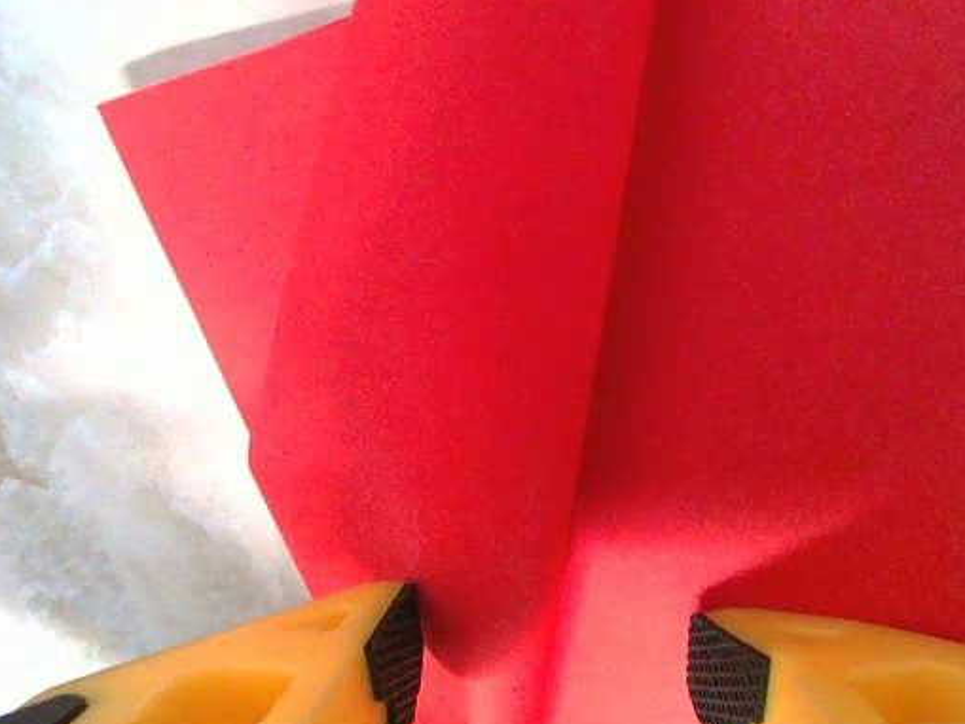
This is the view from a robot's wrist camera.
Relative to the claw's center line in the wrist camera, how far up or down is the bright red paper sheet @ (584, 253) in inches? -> up by 1.9
